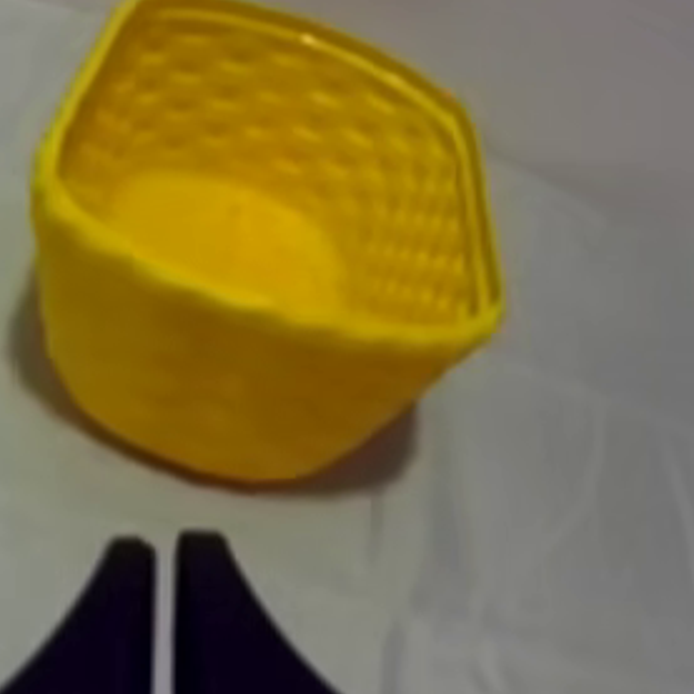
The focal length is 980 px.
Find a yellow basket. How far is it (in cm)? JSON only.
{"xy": [241, 316], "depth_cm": 30.8}
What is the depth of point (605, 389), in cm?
50.9
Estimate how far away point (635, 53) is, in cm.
57.2
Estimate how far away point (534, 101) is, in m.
0.61
